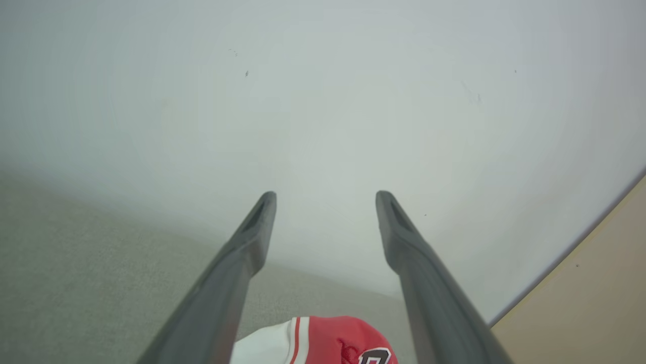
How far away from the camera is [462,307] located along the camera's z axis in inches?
2.34

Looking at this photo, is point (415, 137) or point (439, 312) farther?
point (415, 137)

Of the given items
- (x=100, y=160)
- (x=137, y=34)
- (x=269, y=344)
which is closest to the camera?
(x=269, y=344)

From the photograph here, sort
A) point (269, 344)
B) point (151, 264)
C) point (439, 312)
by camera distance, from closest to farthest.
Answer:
point (439, 312), point (269, 344), point (151, 264)

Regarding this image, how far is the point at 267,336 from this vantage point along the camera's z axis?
0.223 meters

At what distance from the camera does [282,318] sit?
13.44 inches

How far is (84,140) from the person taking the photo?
0.383 metres

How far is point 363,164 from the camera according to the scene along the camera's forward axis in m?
0.555

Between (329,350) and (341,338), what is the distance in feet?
0.051

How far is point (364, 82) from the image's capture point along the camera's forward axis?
470mm

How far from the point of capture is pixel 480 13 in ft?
1.404

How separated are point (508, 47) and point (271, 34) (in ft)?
1.490

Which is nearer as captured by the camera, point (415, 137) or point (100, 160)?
point (100, 160)

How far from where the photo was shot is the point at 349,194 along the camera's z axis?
0.581 meters

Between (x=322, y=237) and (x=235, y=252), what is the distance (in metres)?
0.547

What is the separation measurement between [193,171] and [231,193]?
83mm

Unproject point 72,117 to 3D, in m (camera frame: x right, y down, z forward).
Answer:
(-0.395, -0.115, 0.365)

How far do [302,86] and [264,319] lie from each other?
385mm

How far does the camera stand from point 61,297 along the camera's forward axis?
0.195 meters

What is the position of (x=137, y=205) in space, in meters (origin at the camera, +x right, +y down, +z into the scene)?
(-0.351, 0.027, 0.451)

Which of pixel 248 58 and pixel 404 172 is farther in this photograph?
pixel 404 172

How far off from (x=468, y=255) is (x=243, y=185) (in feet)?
2.318

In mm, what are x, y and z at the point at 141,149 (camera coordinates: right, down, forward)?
(-315, -72, 414)
